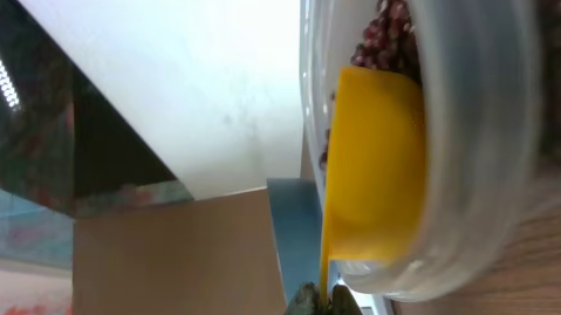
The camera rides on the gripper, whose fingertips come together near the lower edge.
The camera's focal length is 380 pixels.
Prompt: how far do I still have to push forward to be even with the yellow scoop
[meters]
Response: Around 0.017 meters.

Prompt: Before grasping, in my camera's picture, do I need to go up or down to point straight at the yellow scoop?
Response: Up.

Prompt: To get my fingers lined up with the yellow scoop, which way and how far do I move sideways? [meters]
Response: Right: 0.012 meters.

